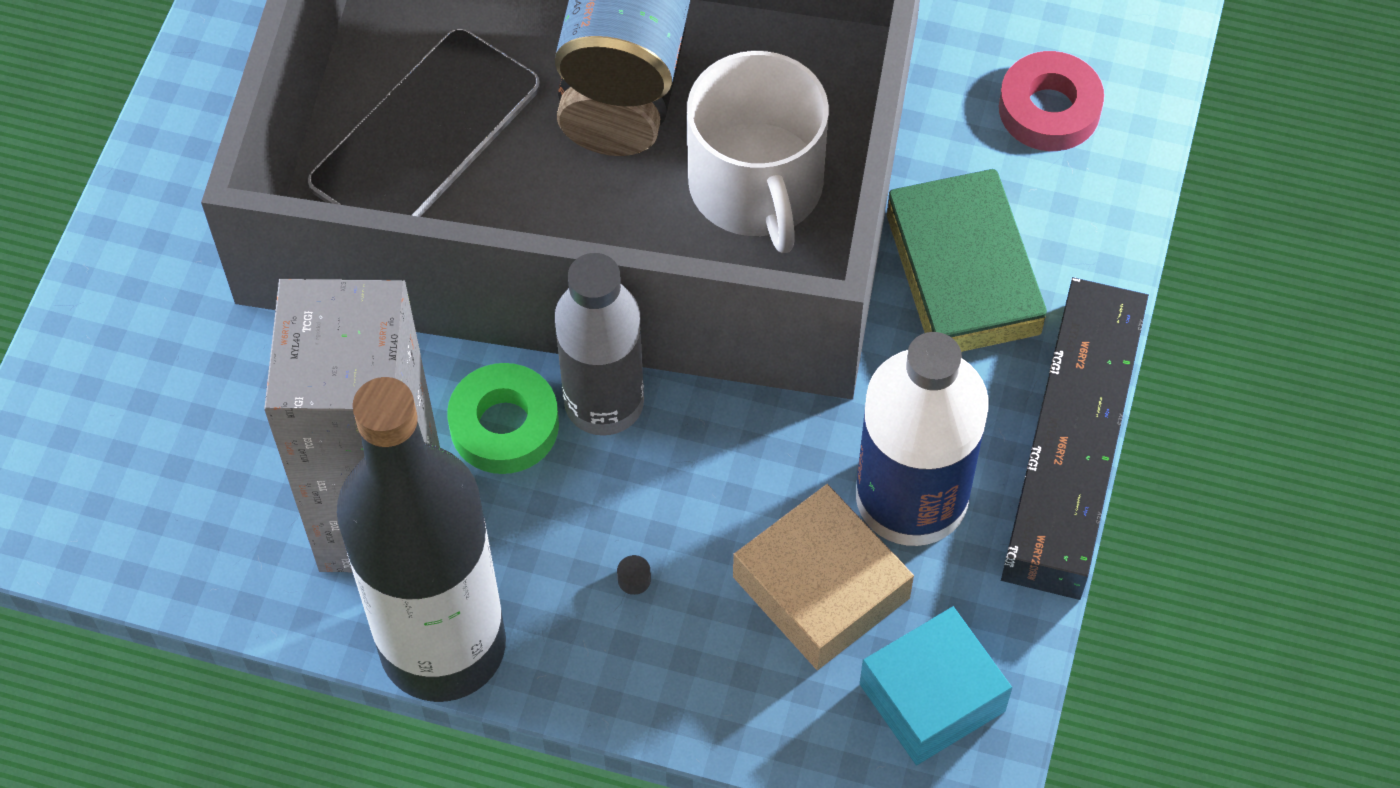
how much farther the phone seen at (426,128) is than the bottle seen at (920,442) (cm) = 24
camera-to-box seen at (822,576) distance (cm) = 146
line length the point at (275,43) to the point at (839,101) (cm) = 38
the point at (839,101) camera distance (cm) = 166
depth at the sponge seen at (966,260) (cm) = 157
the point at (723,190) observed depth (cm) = 157
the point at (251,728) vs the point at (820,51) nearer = point at (820,51)
